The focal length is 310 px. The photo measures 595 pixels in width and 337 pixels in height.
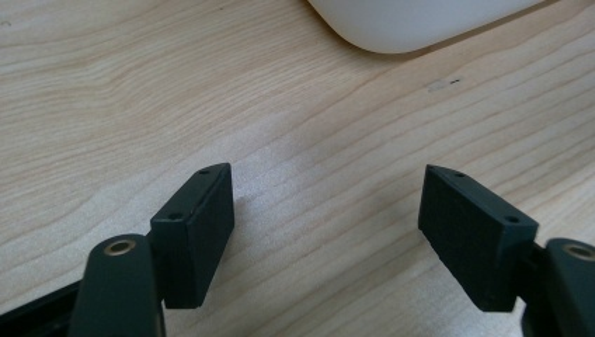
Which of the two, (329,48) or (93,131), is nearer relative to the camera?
(93,131)

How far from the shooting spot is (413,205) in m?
0.11

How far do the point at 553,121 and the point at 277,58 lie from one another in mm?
125

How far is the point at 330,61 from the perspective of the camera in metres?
0.14

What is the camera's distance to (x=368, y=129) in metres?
0.13

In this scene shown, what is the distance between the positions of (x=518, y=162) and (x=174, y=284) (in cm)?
13.2

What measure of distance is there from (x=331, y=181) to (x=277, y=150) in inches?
0.97

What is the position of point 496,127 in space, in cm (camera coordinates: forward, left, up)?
(12.9, -8.5, 1.8)

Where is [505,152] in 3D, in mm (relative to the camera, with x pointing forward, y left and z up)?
(124, -86, 7)

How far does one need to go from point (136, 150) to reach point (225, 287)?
6.2 centimetres

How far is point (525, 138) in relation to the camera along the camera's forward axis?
5.02 inches

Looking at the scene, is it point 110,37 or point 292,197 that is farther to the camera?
point 110,37

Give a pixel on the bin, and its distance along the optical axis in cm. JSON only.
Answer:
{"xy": [413, 21], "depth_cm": 11.9}

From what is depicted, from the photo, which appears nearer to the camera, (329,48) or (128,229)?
(128,229)

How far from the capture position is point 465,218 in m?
0.07

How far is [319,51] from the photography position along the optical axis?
14.2 cm

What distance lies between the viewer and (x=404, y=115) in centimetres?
13.0

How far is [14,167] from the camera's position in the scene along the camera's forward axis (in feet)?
0.36
